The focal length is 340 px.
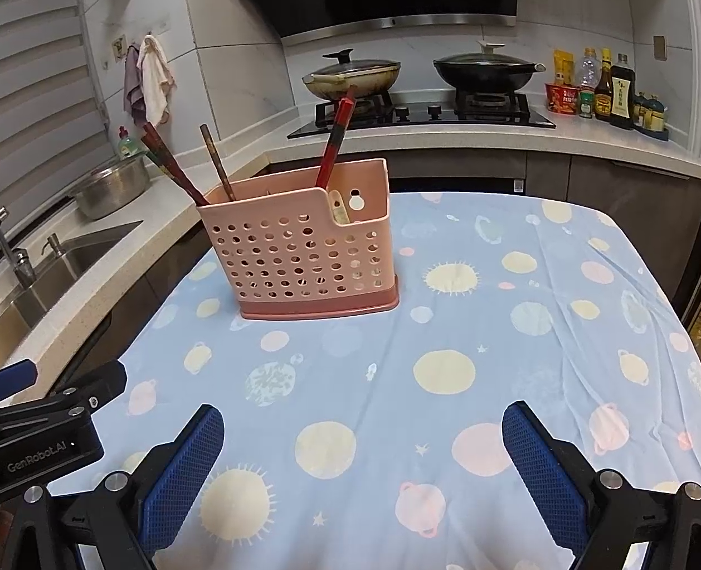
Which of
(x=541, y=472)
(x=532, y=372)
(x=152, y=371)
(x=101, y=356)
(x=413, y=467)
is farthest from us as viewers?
(x=101, y=356)

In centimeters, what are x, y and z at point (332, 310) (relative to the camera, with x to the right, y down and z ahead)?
(-1.9, 2.8, 36.9)

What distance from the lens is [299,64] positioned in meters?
1.215

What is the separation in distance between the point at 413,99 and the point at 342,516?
1354mm

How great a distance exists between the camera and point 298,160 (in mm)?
884

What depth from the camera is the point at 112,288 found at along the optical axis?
44.1cm

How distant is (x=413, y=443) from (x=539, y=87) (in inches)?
53.77

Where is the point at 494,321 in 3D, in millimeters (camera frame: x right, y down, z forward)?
(144, 35, 323)

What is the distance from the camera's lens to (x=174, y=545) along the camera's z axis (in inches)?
7.22

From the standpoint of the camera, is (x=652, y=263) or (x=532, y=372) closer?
(x=532, y=372)

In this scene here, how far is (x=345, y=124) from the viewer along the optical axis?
251 millimetres

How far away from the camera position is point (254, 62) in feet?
3.294

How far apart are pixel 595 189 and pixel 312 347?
0.831 meters

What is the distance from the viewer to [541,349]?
28.2 cm

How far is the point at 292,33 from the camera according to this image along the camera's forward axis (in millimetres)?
1077

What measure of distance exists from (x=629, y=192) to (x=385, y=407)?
35.31 inches

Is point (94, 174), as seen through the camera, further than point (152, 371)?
Yes

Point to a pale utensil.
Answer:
[339, 209]
